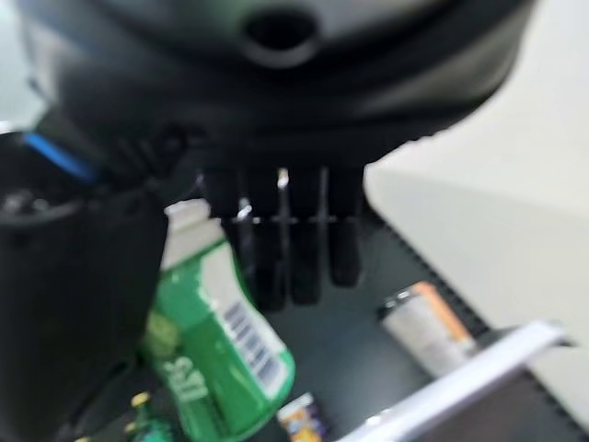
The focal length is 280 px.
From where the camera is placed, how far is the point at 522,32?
0.176ft

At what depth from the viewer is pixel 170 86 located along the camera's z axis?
0.155 feet

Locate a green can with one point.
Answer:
(217, 344)

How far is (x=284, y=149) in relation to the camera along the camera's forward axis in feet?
0.217

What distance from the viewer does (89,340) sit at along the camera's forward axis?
0.198ft

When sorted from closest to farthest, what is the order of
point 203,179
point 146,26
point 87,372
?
point 146,26, point 87,372, point 203,179

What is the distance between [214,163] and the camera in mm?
75

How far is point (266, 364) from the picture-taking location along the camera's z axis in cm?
8.2

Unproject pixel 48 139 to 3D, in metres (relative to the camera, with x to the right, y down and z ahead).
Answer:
(-0.048, -0.018, 0.055)

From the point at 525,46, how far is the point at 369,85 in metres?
0.698

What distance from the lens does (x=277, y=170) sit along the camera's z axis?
93mm

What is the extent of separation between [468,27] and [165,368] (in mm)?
101

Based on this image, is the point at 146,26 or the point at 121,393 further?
the point at 121,393

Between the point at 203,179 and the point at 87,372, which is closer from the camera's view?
the point at 87,372

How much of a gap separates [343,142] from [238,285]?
0.050m

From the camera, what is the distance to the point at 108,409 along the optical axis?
70 millimetres

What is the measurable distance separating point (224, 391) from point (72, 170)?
0.064 metres

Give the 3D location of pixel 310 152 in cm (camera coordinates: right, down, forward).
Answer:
(0.4, -1.9, 6.8)
